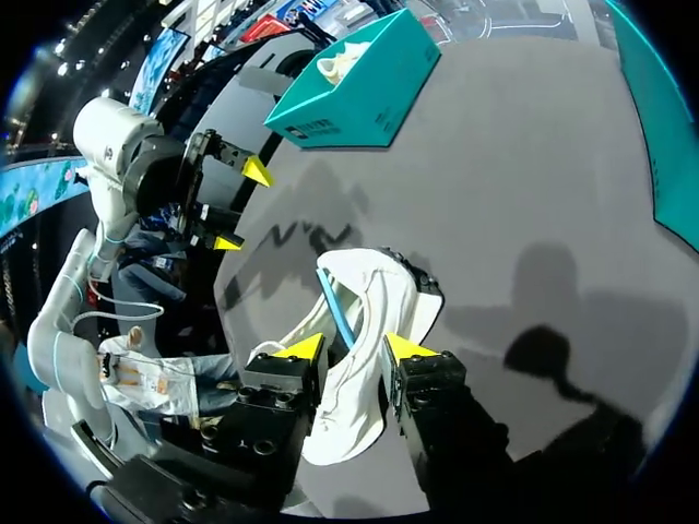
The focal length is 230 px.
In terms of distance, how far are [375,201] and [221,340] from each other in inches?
116.59

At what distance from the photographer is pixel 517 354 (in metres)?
0.16

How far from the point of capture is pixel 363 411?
188 mm

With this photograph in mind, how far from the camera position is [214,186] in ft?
6.85

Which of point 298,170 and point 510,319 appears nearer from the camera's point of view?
point 510,319

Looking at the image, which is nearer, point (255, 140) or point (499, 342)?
point (499, 342)

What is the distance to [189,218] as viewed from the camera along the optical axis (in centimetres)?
24.1

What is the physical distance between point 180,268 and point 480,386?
5.911ft

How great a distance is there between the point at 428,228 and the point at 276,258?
358 mm

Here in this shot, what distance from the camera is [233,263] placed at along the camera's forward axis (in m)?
0.73

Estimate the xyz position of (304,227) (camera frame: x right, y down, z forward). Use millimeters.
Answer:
(-102, -50, 463)

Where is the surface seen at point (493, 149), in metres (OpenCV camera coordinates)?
(0.174, -0.129, 0.232)

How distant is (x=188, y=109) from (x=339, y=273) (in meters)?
3.03

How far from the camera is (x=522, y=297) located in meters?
0.17

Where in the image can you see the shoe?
[365, 317]

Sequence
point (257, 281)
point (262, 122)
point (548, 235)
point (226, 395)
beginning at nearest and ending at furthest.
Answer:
point (548, 235)
point (257, 281)
point (226, 395)
point (262, 122)

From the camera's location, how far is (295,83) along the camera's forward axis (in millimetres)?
522

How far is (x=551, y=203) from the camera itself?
0.559 ft
